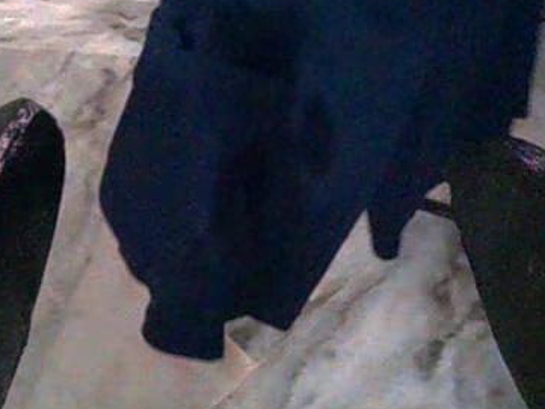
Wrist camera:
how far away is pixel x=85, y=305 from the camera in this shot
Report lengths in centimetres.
Approximately 88.7 cm.
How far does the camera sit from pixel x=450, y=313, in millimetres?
Approximately 925 mm.
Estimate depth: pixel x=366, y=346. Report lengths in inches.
Approximately 34.7 in.
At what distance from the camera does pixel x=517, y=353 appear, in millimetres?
Approximately 88 mm.
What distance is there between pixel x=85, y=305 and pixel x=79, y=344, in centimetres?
Approximately 6.1 cm.
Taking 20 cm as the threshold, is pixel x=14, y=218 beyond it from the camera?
No.
